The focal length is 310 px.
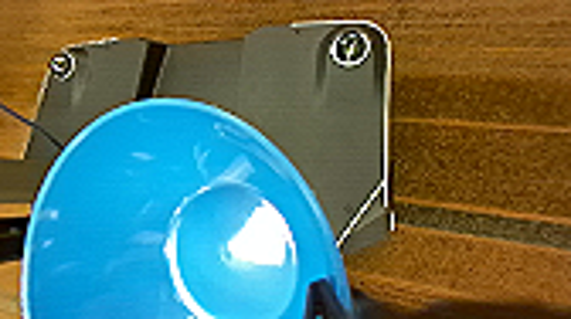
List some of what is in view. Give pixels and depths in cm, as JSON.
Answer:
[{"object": "blue bowl", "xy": [171, 222], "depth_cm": 19.5}]

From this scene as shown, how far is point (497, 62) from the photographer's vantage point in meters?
0.641

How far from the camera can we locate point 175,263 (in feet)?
0.621

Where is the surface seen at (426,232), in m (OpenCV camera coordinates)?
(0.291, 0.150, 0.630)

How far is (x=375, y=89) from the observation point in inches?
16.70

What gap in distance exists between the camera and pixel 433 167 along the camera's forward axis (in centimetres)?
64.2

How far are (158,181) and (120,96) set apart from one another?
1.403ft

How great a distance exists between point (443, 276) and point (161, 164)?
62.7 centimetres

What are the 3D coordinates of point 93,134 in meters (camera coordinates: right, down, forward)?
(-0.095, -0.013, 0.152)

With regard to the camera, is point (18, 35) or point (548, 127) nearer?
point (548, 127)

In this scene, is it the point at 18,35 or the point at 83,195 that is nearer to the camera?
the point at 83,195

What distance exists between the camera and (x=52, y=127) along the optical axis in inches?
22.31

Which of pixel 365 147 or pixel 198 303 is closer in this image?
pixel 198 303

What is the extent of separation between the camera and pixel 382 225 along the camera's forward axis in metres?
0.419

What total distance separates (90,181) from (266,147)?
0.101 meters

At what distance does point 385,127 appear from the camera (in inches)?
16.14

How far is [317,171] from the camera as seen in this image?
0.415 m

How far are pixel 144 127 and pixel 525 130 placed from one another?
2.352ft
